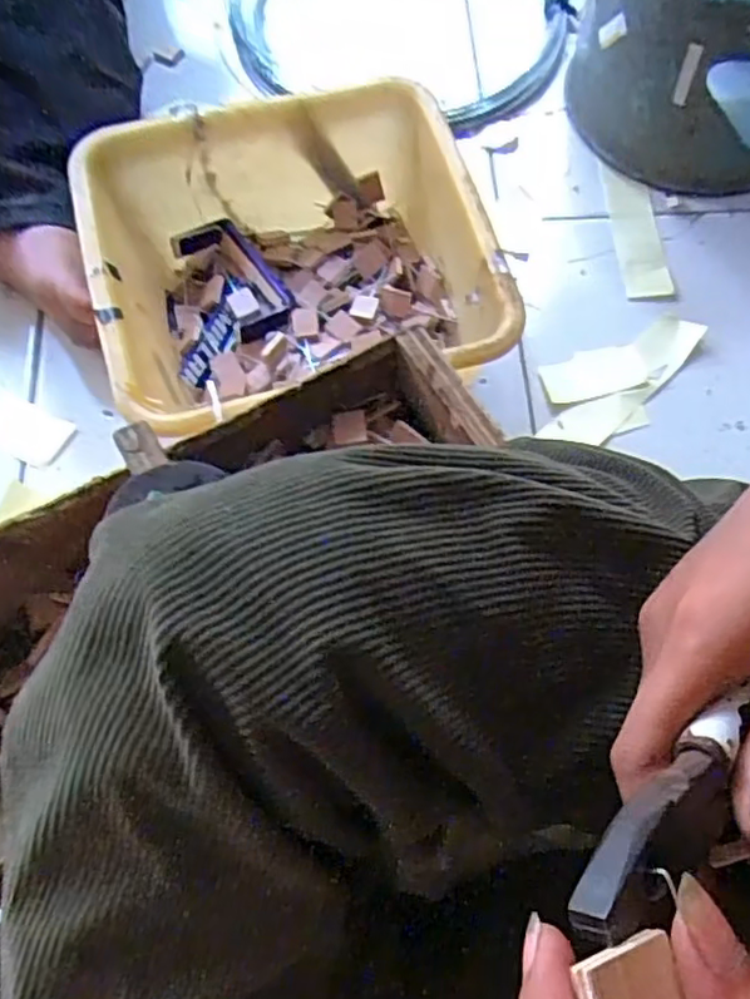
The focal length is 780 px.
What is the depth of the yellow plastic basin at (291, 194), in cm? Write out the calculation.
Edges: (89, 298), (484, 205)
True size ≈ 30.7 cm
Size in pixels = √((484 - 89)² + (298 - 205)²) = 406 px
Depth = focal length × true size / size in pixels = 780 × 30.7 / 406 = 59.0 cm
